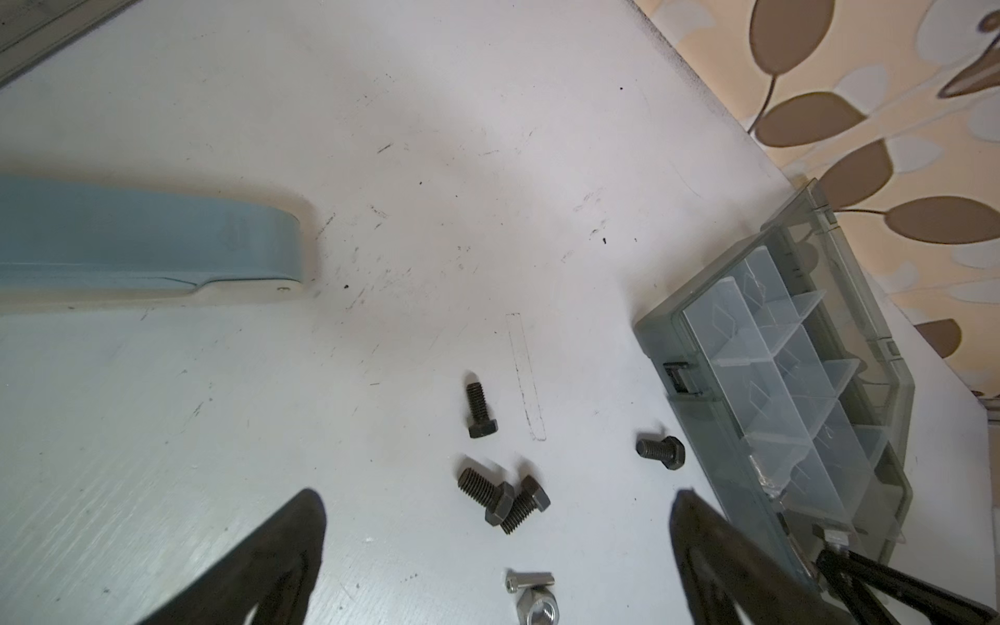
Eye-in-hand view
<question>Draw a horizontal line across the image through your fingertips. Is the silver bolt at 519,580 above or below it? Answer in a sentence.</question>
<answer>In the image, the silver bolt at 519,580 is below the fingertips.</answer>
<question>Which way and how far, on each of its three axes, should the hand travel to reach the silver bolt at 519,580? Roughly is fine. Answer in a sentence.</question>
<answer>It needs 14 mm to the right, 161 mm down and 69 mm forward.</answer>
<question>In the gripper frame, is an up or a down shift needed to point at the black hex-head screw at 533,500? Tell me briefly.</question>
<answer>Shift down.</answer>
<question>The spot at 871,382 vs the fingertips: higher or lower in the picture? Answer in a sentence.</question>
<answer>In the picture, the spot at 871,382 appears higher than the fingertips.</answer>
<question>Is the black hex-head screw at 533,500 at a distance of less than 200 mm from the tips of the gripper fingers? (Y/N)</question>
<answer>Y.</answer>
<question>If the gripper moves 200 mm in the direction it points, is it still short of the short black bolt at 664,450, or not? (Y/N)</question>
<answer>N.</answer>
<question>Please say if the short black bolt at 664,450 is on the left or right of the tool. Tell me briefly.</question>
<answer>That's right.</answer>
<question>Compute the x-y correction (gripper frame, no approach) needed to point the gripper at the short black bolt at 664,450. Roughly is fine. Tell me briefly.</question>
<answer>Move 135 mm to the right and 130 mm down.</answer>
